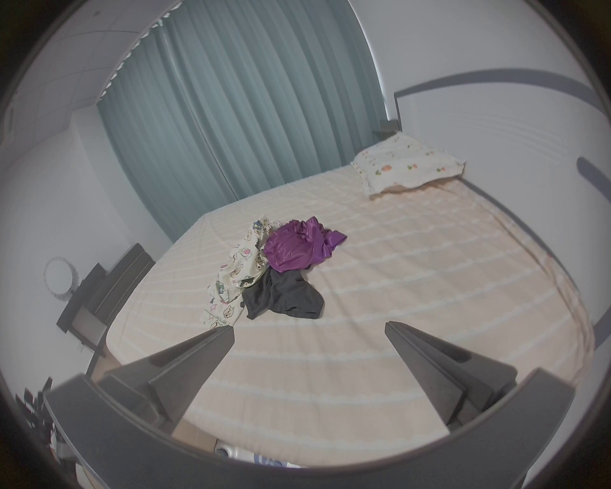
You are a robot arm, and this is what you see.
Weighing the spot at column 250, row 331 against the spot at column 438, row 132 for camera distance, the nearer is the spot at column 250, row 331.
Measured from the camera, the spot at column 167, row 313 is 52.6cm away.
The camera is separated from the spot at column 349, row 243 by 49.5cm.
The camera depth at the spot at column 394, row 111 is 97.7cm.
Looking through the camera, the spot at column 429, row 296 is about 28.4cm away.
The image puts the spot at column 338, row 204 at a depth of 70.5cm.
